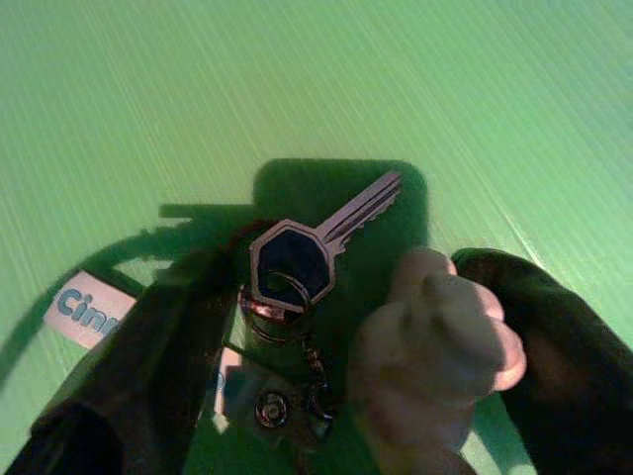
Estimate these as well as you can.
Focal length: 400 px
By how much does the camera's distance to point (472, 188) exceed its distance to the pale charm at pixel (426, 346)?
3.9cm
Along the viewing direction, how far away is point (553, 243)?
10.5cm
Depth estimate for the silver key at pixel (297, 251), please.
9.4cm
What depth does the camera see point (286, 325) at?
9.7cm
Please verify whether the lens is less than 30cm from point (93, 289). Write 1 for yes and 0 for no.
1
